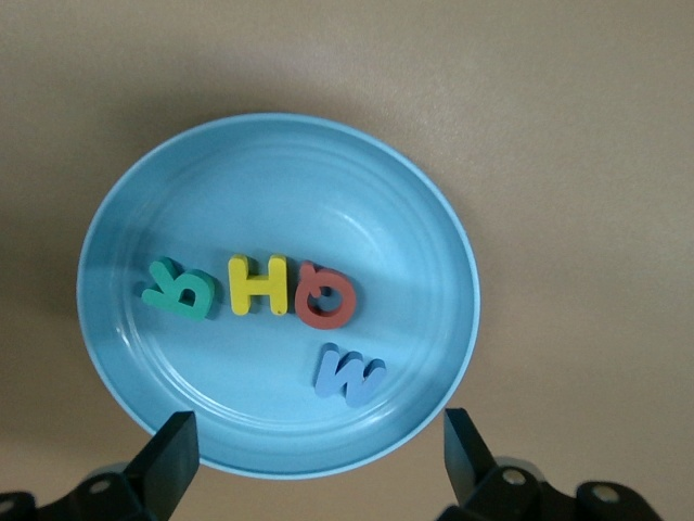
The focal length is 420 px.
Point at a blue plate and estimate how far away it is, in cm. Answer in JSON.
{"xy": [258, 187], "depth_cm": 20.8}
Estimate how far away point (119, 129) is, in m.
0.202
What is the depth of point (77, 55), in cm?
19.1
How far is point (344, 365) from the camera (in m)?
0.235
